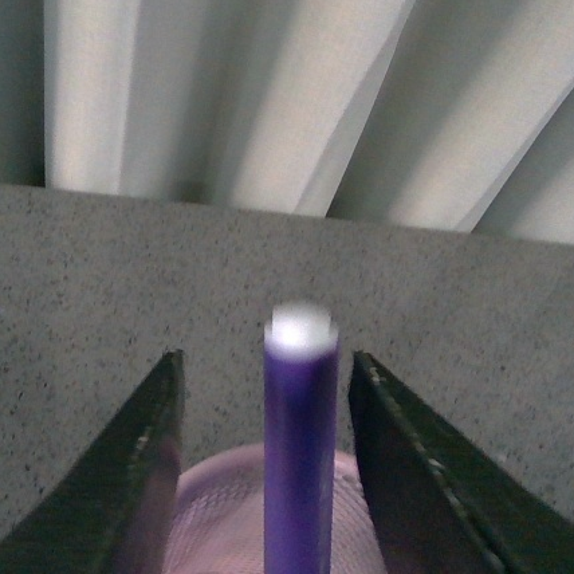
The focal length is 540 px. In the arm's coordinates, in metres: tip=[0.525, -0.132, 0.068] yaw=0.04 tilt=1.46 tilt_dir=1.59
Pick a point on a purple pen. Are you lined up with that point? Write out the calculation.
Purple pen: at (301, 541)
Going straight down, the gripper lands at: (259, 372)
Gap right in the picture ≈ 0.012 m
Gap up in the picture ≈ -0.020 m
Picture right, in the arm's axes = (cos(yaw), sin(yaw)) = (cos(0.04), sin(0.04)) = (0.999, 0.040)
Picture up, in the arm's axes = (-sin(yaw), cos(yaw)) = (-0.040, 0.999)
Move = gap right · picture right + gap up · picture up = 0.012 · (0.999, 0.040) + (-0.020) · (-0.040, 0.999) = (0.013, -0.019) m
Goal = tip + move = (0.525, -0.132) + (0.013, -0.019) = (0.538, -0.151) m
Distance to move = √(0.013² + (-0.019)²) = 0.023 m
Lined up (within 0.02 m)? 0.023 ≥ 0.02, so no
